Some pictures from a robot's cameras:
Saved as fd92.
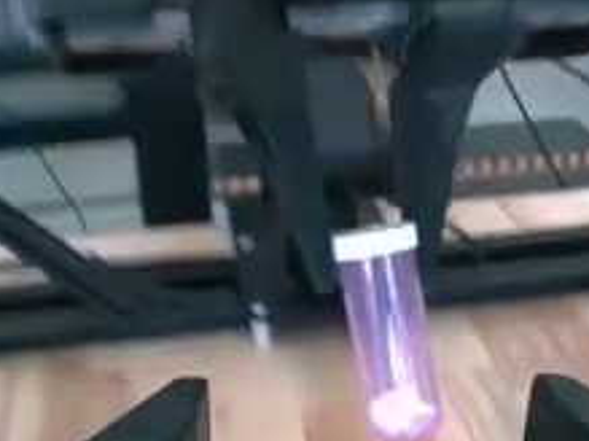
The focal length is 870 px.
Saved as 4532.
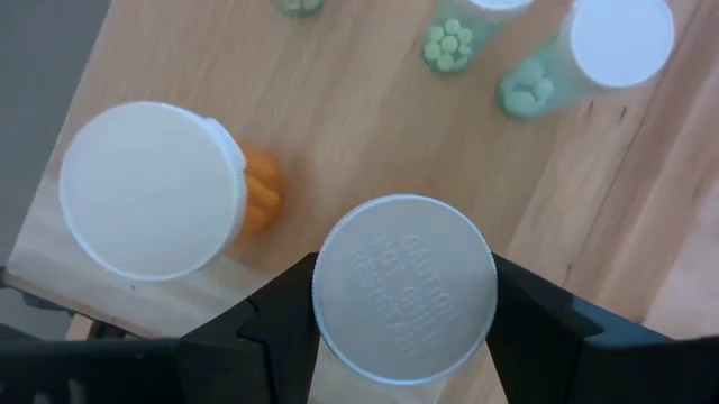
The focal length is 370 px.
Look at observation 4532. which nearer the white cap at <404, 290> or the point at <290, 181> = white cap at <404, 290>
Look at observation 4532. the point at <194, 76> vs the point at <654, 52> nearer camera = point at <654, 52>
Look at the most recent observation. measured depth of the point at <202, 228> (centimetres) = 9.3
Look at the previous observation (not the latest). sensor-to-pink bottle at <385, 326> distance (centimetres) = 25.6
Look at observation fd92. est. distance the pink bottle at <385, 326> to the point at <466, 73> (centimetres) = 7.8
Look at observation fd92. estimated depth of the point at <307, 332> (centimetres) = 61.1
